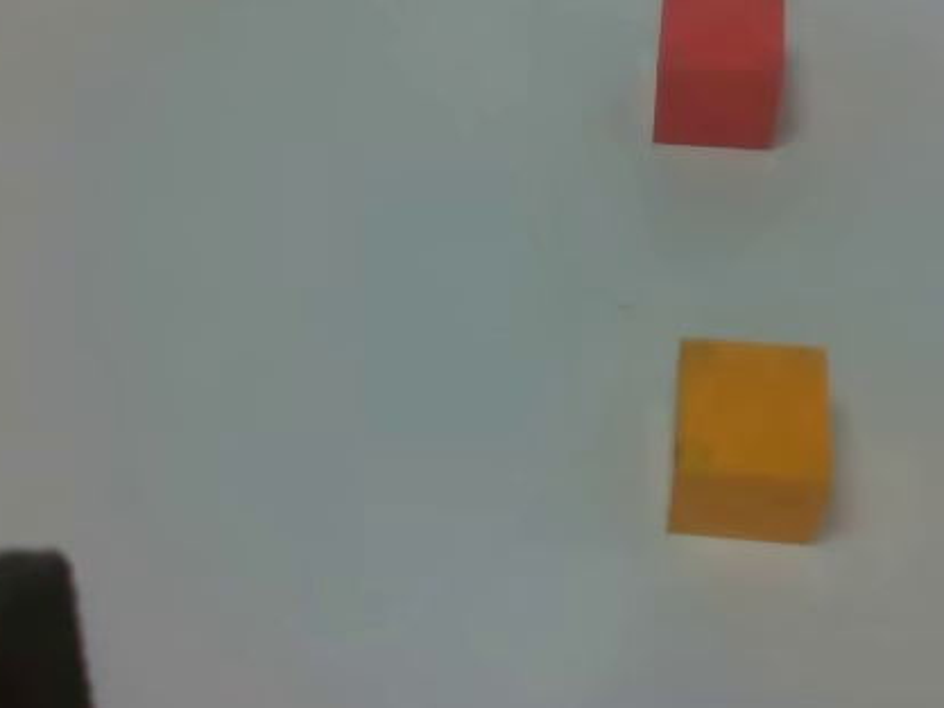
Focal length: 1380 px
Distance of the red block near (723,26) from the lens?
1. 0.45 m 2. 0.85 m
1
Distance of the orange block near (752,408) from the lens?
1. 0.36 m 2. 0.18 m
1
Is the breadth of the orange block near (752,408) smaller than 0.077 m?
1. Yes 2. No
1
